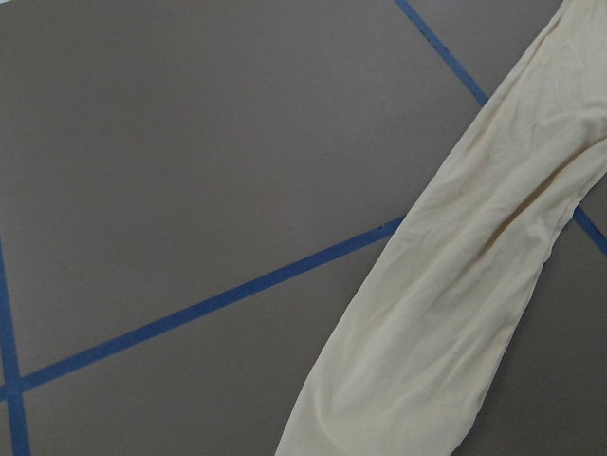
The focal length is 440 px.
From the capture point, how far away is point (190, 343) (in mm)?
293

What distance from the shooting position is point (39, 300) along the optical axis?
1.019ft

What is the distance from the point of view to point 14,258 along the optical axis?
326 mm

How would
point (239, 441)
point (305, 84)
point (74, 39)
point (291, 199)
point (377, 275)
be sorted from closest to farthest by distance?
point (239, 441) < point (377, 275) < point (291, 199) < point (305, 84) < point (74, 39)

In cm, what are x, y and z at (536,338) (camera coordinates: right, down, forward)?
(14.9, 6.9, 28.3)

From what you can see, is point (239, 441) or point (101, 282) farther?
point (101, 282)

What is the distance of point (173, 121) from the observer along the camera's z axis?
0.377 m

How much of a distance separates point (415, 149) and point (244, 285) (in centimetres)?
17.2

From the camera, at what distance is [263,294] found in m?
0.305

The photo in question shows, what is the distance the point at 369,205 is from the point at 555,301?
0.141 meters

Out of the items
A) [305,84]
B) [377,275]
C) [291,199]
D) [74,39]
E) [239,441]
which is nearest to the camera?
[239,441]

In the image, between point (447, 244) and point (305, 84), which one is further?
point (305, 84)

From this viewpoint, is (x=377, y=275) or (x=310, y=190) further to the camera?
(x=310, y=190)

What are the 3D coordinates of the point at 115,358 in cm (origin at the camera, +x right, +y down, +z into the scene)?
(-12.4, 8.4, 29.1)

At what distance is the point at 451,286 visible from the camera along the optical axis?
0.296 meters

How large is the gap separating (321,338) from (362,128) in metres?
0.175

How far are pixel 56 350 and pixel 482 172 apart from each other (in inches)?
12.96

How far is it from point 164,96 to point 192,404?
25.9cm

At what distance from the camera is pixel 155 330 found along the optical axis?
0.977ft

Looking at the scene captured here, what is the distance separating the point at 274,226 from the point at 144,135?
143 millimetres

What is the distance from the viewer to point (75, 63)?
1.357 ft

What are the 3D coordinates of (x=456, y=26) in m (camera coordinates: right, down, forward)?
(0.142, -0.191, 0.411)

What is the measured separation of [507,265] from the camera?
0.299 metres
